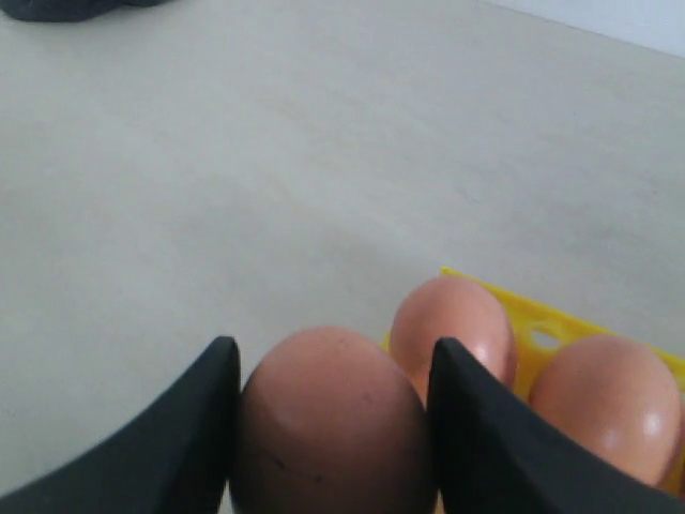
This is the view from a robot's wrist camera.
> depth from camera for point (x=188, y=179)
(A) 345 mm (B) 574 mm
(A)
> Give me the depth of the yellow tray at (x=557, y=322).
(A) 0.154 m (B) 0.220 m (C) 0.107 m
(B)
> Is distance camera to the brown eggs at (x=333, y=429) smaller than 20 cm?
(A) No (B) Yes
(B)
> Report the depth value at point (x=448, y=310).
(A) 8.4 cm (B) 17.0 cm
(B)
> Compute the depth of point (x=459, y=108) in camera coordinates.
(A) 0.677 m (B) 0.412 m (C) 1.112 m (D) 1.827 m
(B)
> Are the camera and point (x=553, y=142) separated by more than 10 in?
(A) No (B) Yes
(B)
